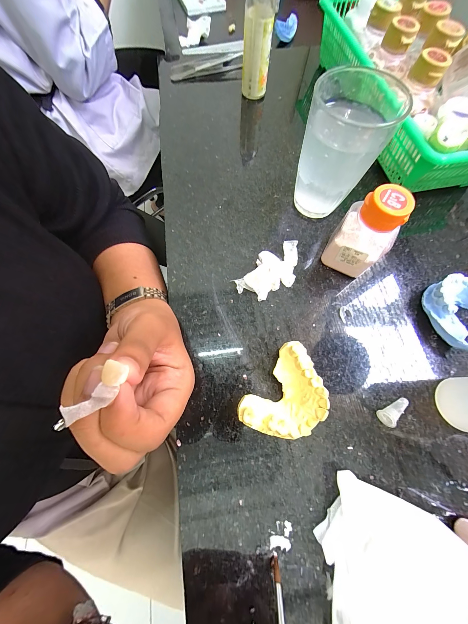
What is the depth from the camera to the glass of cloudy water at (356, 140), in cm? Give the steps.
Edges: (390, 73), (295, 208)
True size across the line of sight ≈ 14.6 cm
Size in pixels = √((390 − 295)² + (208 − 73)²) = 165 px
Focal length ≈ 220 px
Depth = focal length × true size ÷ size in pixels = 220 × 14.6 ÷ 165 = 19.5 cm
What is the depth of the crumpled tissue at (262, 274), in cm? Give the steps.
Edges: (236, 289), (297, 256)
True size across the line of sight ≈ 6.6 cm
Size in pixels = √((297 − 236)² + (289 − 256)²) = 69 px
Depth = focal length × true size ÷ size in pixels = 220 × 6.6 ÷ 69 = 21.0 cm
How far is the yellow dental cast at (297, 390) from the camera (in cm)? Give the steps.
Edges: (303, 346), (243, 424)
True size across the line of sight ≈ 7.4 cm
Size in pixels = √((303 − 243)² + (424 − 346)²) = 98 px
Depth = focal length × true size ÷ size in pixels = 220 × 7.4 ÷ 98 = 16.6 cm
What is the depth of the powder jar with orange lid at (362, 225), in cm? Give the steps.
Edges: (399, 185), (340, 273)
True size across the line of sight ≈ 8.8 cm
Size in pixels = √((399 − 340)² + (273 − 185)²) = 106 px
Depth = focal length × true size ÷ size in pixels = 220 × 8.8 ÷ 106 = 18.3 cm
